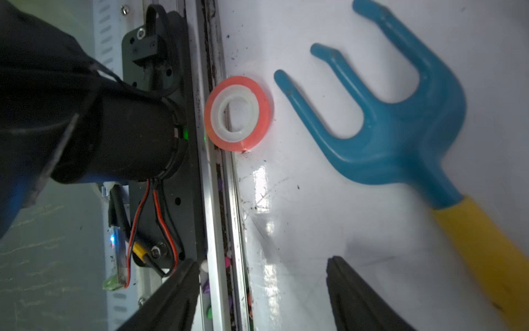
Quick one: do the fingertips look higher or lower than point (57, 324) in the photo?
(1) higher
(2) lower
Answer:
(1) higher
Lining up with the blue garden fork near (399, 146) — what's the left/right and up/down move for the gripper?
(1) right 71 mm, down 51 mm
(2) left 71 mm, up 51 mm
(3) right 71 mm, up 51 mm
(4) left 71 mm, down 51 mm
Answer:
(3) right 71 mm, up 51 mm
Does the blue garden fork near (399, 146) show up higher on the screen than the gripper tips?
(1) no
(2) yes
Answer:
(2) yes
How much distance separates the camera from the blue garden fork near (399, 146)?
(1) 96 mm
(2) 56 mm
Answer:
(1) 96 mm
